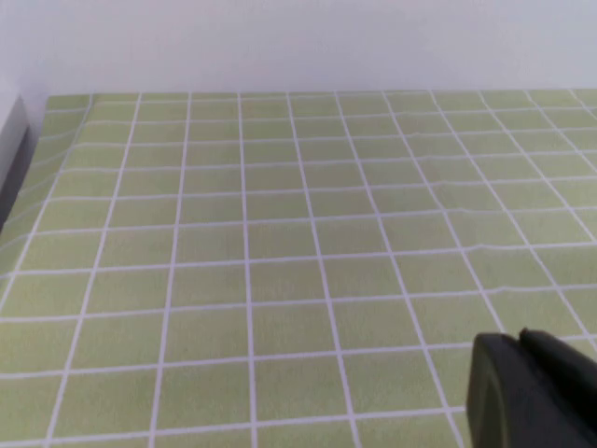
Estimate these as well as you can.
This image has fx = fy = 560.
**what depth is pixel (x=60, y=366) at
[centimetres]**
Roughly 28.0 centimetres.

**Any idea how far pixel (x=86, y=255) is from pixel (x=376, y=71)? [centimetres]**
Roughly 32.5 centimetres.

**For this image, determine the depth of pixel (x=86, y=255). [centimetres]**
Roughly 34.8 centimetres.

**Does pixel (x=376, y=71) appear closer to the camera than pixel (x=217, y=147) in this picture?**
No.

